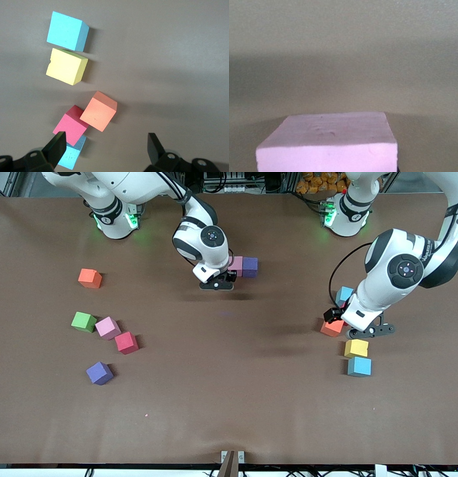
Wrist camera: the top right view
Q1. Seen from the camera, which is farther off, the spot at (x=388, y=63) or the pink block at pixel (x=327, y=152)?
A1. The spot at (x=388, y=63).

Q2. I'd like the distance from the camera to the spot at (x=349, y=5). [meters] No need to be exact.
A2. 0.15 m.

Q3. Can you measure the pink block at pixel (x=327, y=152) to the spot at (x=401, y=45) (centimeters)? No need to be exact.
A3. Best guess: 8 cm.

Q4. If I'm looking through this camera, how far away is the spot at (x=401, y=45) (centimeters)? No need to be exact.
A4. It's roughly 16 cm from the lens.

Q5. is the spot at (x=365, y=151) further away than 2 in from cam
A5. Yes.

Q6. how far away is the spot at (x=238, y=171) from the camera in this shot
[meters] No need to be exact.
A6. Estimated at 0.18 m.

